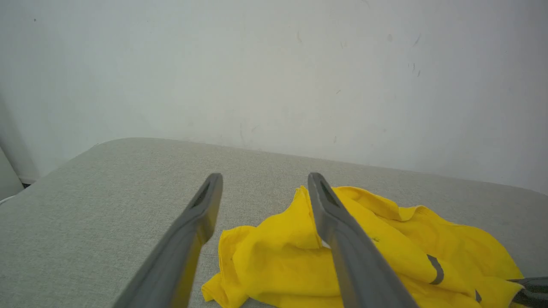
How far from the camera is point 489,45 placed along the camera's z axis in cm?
46.0

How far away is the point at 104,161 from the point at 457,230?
0.560m

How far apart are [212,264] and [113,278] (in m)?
0.092

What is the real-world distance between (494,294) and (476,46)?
552mm

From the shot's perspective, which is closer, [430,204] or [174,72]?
[430,204]

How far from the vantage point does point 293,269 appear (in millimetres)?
181

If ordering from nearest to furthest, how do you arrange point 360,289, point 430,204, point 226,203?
point 360,289 → point 226,203 → point 430,204

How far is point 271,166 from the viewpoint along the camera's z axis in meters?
0.399

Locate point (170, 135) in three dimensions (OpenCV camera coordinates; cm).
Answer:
(-31.3, -8.5, 63.2)

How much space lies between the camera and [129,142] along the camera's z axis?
1.492ft

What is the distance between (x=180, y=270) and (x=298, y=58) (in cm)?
53.5

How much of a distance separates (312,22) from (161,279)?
1.806 feet

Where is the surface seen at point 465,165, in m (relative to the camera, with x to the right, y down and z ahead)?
(0.585, 0.005, 0.619)

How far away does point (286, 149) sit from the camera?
62.9 cm

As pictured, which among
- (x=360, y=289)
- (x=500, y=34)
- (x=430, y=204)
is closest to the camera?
(x=360, y=289)

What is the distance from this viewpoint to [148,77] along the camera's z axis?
54.7 centimetres

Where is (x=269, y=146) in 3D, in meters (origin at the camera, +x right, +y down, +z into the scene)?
(-0.013, -0.050, 0.629)

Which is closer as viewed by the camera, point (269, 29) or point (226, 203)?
point (226, 203)

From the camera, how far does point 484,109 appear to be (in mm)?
534

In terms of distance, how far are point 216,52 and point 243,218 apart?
430mm

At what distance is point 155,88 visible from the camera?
56.2cm

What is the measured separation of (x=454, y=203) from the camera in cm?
35.5

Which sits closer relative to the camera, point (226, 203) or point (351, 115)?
point (226, 203)
